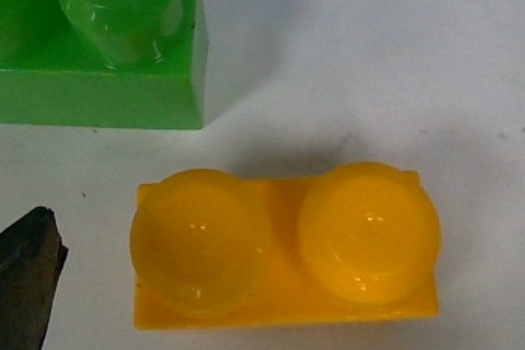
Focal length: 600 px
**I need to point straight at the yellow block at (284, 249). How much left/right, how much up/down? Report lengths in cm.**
0.2 centimeters to the left, 1.7 centimeters down

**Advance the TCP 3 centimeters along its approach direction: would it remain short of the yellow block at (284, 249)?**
no

